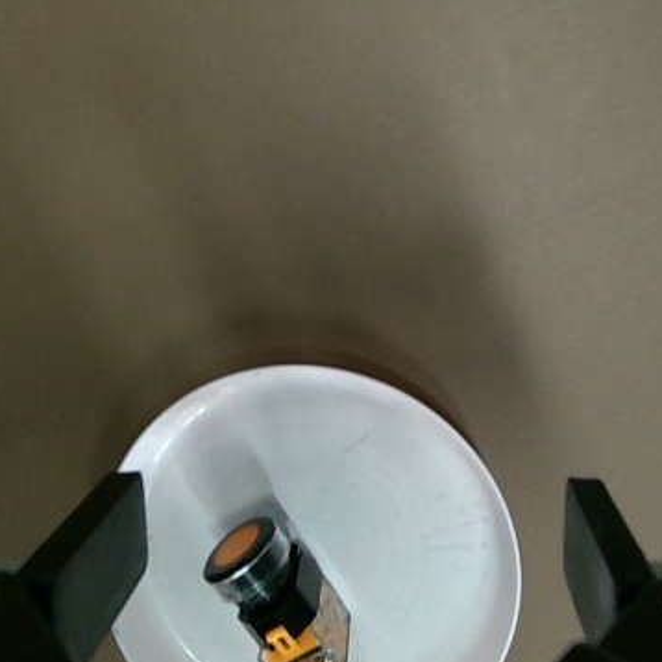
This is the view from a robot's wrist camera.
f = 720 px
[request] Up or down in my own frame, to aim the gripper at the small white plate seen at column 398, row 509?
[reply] The gripper should go down.
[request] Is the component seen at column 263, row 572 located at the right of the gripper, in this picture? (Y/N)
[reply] N
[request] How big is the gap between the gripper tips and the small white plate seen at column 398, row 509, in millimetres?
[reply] It's 168 millimetres.
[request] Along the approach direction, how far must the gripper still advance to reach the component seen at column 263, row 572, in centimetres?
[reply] I'd say 11.5 centimetres.
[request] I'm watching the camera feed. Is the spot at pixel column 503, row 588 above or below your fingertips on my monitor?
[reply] The spot at pixel column 503, row 588 appears below the fingertips in the picture.
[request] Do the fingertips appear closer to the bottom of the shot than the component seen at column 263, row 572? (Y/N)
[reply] N.
